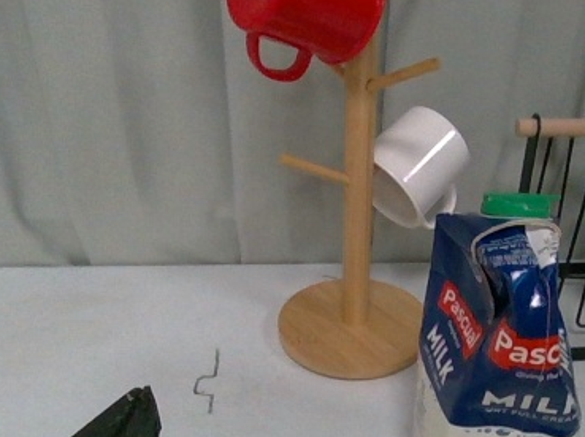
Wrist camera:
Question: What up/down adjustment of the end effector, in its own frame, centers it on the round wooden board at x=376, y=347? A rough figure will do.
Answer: Down by 9 in

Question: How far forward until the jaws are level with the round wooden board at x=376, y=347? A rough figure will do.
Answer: Approx. 12 in

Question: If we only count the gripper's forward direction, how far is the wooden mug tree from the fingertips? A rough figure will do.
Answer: Approx. 13 in

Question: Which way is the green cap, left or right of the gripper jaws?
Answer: Right

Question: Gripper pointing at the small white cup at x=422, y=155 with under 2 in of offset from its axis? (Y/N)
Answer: N

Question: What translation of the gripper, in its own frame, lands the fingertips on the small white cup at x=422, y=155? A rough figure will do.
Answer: Right by 2 in, down by 4 in, forward by 14 in

